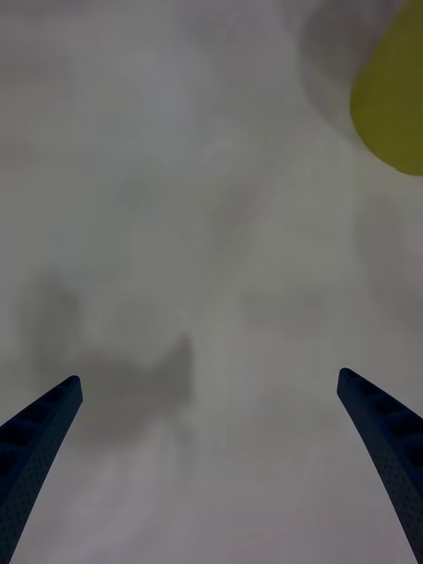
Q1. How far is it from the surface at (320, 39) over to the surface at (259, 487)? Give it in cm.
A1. 49.4 centimetres

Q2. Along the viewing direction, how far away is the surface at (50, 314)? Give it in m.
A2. 0.295 metres

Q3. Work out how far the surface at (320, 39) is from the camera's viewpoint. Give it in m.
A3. 0.409 metres

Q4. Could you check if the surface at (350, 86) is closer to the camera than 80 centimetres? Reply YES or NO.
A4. YES

